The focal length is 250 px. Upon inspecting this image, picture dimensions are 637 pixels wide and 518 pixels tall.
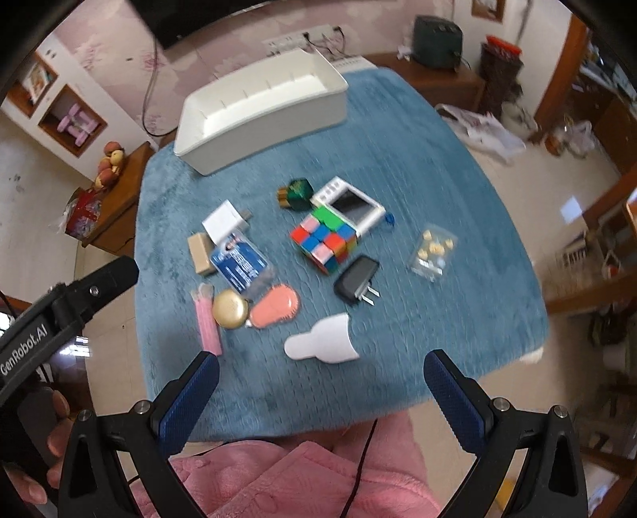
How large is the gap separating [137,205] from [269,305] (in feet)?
3.036

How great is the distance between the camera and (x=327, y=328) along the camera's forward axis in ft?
0.916

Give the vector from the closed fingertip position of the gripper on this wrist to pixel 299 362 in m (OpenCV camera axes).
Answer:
(-0.030, 0.063, 0.163)

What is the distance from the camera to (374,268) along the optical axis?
11.35 inches

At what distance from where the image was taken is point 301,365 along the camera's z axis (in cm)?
29.1

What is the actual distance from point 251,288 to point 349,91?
44.0 cm

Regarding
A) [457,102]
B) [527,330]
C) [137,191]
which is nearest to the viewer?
[527,330]

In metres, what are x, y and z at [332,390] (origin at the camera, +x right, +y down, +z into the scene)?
(0.012, 0.132, 0.277)

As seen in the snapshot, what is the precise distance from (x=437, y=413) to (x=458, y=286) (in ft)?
2.559

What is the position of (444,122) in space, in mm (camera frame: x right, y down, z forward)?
(225, -294, 342)

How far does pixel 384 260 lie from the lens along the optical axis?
30.6cm

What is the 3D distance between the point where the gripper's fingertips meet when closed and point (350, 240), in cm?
17.4

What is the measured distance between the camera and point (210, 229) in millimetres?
331

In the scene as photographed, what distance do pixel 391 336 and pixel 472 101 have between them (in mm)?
1385

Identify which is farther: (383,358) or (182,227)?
(182,227)

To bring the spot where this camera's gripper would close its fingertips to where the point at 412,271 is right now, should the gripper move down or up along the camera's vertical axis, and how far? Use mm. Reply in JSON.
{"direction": "up", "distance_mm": 49}

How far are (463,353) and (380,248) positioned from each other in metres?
0.173

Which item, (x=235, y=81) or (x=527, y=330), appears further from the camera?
(x=235, y=81)

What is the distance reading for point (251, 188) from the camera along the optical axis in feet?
1.212

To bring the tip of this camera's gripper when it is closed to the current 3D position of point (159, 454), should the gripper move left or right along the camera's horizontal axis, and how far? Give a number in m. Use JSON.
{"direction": "left", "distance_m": 0.046}

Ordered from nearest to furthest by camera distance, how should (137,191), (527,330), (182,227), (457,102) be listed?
(527,330)
(182,227)
(137,191)
(457,102)

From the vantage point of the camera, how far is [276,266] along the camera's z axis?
32.8cm

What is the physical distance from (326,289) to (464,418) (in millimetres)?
250

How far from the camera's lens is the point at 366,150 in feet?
1.151

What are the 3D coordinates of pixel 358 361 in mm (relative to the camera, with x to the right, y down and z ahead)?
(43, 95, 281)

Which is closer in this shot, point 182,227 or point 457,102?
point 182,227

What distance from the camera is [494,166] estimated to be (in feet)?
3.205
